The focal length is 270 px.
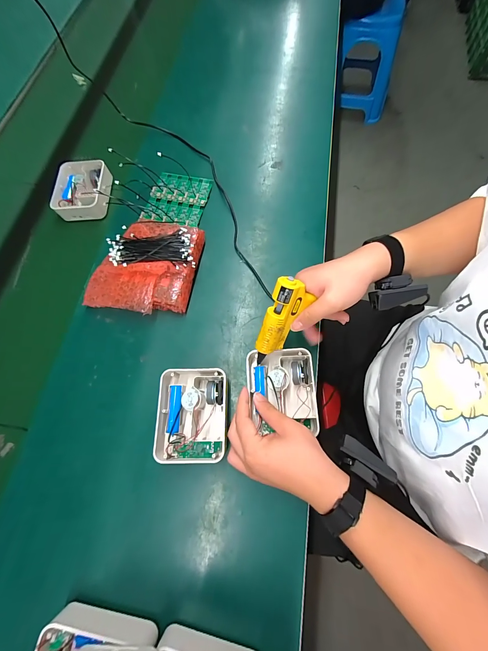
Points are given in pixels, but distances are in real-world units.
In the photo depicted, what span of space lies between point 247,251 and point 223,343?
7.35 inches

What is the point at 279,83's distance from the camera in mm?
676

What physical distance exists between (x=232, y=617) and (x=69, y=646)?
194mm

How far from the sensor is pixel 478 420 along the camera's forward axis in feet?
0.884

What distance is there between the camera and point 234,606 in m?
0.389

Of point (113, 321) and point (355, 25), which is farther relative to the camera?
point (355, 25)

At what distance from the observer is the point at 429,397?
0.338 m

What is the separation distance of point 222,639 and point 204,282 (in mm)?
492

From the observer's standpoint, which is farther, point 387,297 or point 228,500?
point 228,500

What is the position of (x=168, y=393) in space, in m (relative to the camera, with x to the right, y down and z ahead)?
(-0.116, 0.102, 0.433)

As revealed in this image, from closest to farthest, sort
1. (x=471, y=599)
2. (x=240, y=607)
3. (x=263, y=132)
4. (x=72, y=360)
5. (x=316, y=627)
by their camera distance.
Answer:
(x=471, y=599), (x=240, y=607), (x=72, y=360), (x=263, y=132), (x=316, y=627)

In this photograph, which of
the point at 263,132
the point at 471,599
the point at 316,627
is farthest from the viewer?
the point at 316,627

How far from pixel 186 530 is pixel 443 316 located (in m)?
0.450

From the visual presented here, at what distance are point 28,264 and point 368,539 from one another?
0.713 meters

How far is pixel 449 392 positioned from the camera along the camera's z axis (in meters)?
0.311

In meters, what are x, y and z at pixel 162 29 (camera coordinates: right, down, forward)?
(-0.291, -1.069, 0.939)

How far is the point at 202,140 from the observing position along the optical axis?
0.601 meters

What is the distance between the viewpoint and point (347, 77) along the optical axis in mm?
1650

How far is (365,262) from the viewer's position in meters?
0.354

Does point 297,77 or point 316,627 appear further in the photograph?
point 316,627

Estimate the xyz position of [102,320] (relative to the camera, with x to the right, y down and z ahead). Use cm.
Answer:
(-25.5, -1.3, 50.2)

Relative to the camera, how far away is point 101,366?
475 millimetres

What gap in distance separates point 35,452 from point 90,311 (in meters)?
0.235
